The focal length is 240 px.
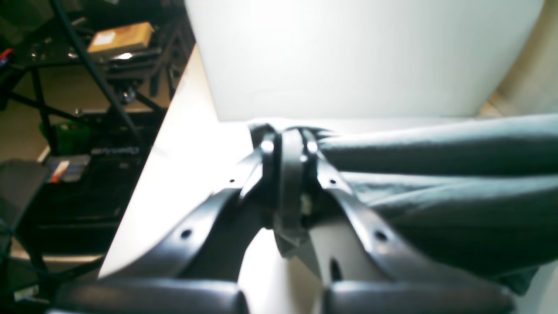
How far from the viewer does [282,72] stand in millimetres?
587

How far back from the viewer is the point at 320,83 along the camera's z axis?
1.990ft

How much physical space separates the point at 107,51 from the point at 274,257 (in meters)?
0.795

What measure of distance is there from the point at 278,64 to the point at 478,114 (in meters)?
0.589

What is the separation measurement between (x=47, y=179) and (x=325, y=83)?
0.653 meters

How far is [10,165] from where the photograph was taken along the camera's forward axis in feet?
1.618

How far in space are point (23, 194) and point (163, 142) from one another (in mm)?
301

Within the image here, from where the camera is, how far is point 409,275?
0.052 m

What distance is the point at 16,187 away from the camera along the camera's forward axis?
1.493ft

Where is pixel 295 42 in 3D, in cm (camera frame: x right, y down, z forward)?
(2.7, -26.6, 53.7)

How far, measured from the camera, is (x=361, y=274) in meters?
0.063

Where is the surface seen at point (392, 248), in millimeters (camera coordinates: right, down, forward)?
(27, 22, 59)

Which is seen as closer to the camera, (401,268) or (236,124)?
(401,268)

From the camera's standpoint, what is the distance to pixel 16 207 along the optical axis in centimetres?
42.5

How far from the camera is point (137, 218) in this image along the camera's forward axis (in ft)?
1.680

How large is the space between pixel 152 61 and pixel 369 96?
68.2 centimetres

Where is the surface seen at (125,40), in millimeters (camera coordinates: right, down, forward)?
(-506, -379, 749)

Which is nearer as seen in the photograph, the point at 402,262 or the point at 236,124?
the point at 402,262

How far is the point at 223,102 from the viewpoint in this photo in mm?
648

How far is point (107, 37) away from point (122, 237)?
689 mm
